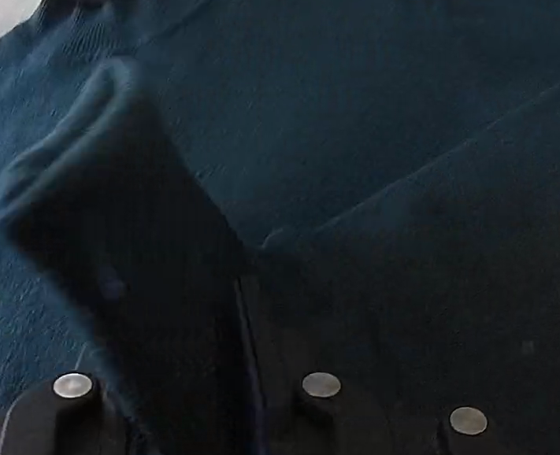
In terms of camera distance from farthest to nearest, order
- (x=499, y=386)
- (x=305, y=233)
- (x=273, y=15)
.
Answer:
1. (x=273, y=15)
2. (x=305, y=233)
3. (x=499, y=386)

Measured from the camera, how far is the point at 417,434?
7.7 cm

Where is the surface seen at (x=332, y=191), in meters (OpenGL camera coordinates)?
(0.019, 0.012, -0.174)

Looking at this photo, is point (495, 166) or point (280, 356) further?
point (495, 166)

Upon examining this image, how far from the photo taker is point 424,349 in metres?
0.14

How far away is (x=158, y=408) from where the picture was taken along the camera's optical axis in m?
0.09

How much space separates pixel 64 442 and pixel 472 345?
0.380 feet

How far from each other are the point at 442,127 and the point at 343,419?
0.416 feet

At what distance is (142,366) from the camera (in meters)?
0.09

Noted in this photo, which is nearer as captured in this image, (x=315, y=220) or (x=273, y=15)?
(x=315, y=220)

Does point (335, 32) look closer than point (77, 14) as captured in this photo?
Yes

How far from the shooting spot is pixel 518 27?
183 millimetres

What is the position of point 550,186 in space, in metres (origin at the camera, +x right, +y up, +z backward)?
(0.093, 0.011, -0.151)

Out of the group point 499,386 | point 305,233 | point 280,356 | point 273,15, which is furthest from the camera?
point 273,15

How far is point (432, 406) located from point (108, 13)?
0.893ft

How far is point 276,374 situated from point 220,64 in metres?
0.17

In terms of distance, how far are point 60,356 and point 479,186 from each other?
0.539 feet

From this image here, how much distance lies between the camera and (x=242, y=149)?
0.19 metres

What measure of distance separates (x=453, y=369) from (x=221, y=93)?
0.15 metres

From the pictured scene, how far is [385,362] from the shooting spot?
0.479ft

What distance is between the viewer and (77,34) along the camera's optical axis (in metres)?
0.27

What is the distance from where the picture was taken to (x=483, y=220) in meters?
0.15

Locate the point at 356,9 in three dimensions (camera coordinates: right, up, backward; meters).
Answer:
(0.038, 0.100, -0.212)
